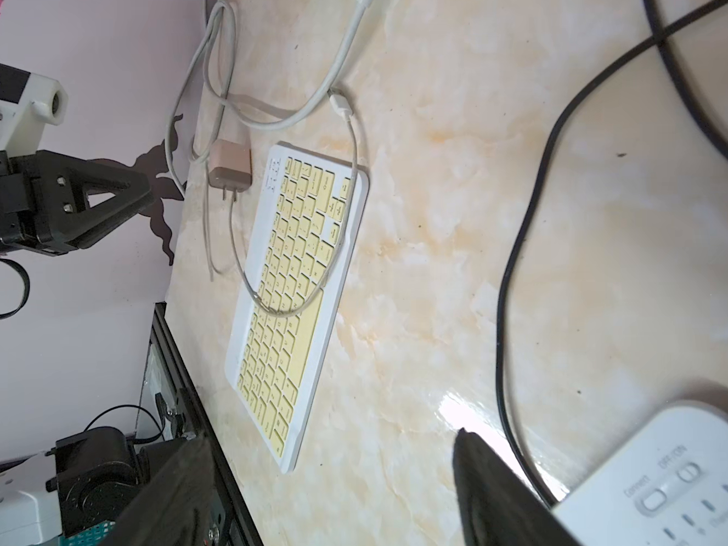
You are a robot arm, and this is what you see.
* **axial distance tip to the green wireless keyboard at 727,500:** 9 mm
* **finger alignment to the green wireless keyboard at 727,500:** right 125 mm, then down 30 mm
